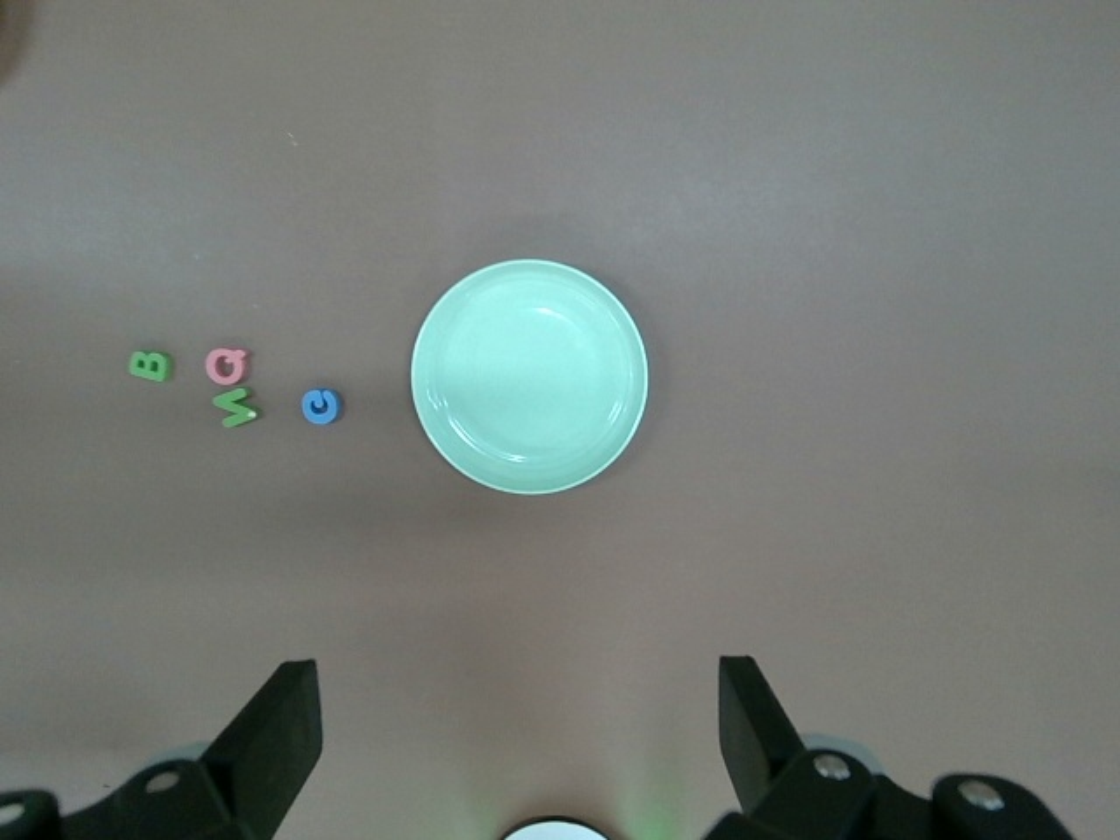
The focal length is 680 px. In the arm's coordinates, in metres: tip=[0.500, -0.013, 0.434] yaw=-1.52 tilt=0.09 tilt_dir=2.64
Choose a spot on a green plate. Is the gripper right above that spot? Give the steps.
Green plate: at (531, 375)
Where the gripper would land: (568, 397)
Error right in the image ~ -0.032 m
Error up in the image ~ 0.020 m
Image right, in the arm's axes = (cos(yaw), sin(yaw)) = (cos(-1.52), sin(-1.52)) = (0.051, -0.999)
Image up, in the arm's axes = (-sin(yaw), cos(yaw)) = (0.999, 0.051)
Move = error right * image right + error up * image up = -0.032 * (0.051, -0.999) + 0.020 * (0.999, 0.051) = (0.018, 0.033) m
New position = tip + move = (0.500, -0.013) + (0.018, 0.033) = (0.518, 0.020) m
Distance to move = sqrt(0.018**2 + 0.033**2) = 0.038 m
Lined up (within 0.02 m)? 0.038 >= 0.02, so no
